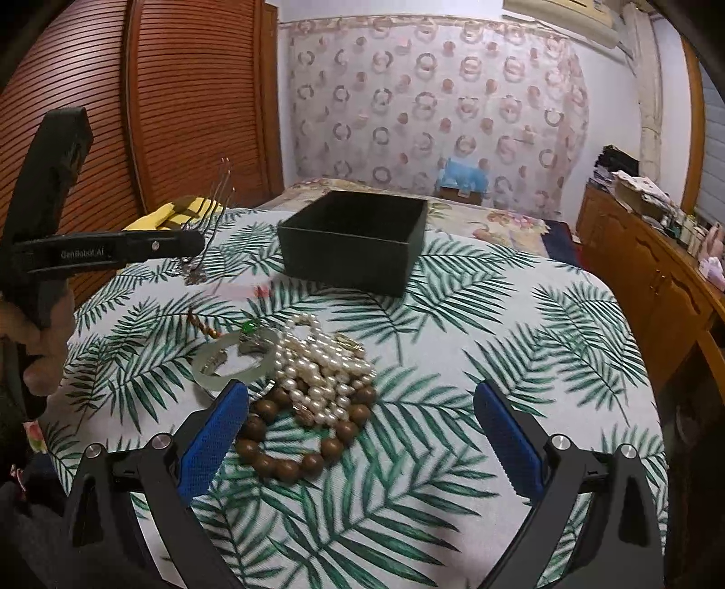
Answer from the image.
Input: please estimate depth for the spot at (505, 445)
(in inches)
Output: 3.1 inches.
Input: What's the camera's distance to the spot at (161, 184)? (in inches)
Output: 29.2 inches.
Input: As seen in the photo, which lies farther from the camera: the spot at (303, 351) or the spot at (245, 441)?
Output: The spot at (303, 351).
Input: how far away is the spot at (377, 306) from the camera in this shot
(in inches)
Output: 9.8 inches.
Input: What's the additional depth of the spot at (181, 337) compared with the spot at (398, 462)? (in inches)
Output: 3.0 inches.
